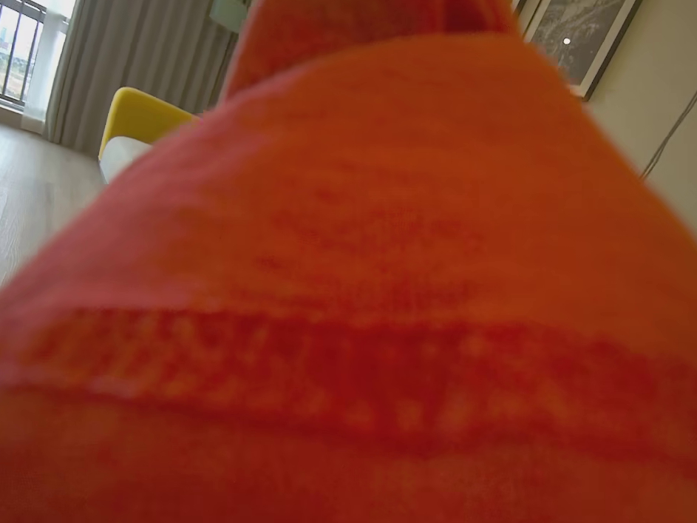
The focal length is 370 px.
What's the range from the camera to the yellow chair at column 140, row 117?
8 ft
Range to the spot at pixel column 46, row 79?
9 ft
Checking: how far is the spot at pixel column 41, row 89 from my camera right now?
9 ft
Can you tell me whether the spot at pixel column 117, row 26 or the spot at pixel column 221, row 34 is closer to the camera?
the spot at pixel column 117, row 26
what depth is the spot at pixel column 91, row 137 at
10 ft
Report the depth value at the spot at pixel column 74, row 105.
10 ft
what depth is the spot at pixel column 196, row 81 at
11 ft
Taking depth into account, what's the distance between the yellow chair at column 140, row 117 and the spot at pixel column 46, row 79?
4 ft
